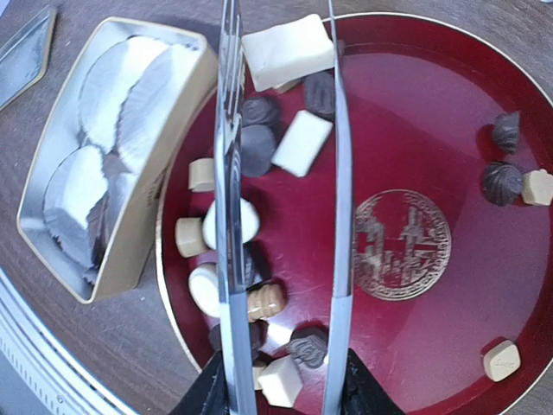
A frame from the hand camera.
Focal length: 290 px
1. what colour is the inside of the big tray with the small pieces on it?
deep red
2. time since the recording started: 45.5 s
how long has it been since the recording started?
it's been 45.5 s since the recording started.
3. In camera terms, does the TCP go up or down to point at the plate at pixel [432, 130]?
up
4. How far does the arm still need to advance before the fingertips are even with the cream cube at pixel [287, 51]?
approximately 0.054 m
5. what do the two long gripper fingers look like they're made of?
they look like they're made of metal.
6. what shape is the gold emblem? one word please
round
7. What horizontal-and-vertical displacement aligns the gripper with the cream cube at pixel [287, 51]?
right 0.001 m, then up 0.100 m
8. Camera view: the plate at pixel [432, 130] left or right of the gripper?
right
